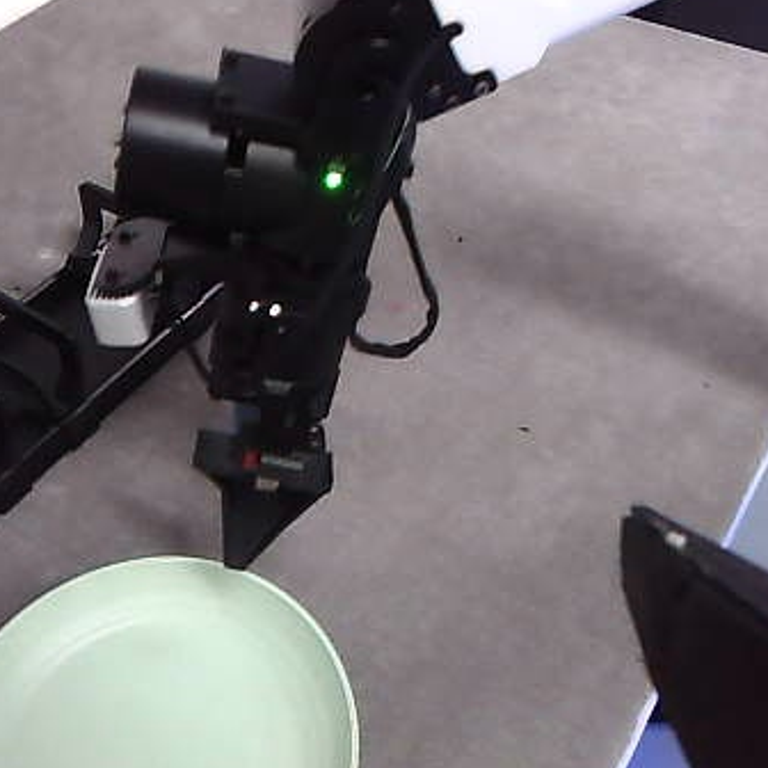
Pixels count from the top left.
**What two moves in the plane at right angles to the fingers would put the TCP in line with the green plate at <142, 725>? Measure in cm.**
7.6 cm to the left, 29.0 cm down

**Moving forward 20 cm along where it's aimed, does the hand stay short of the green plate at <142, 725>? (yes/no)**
yes

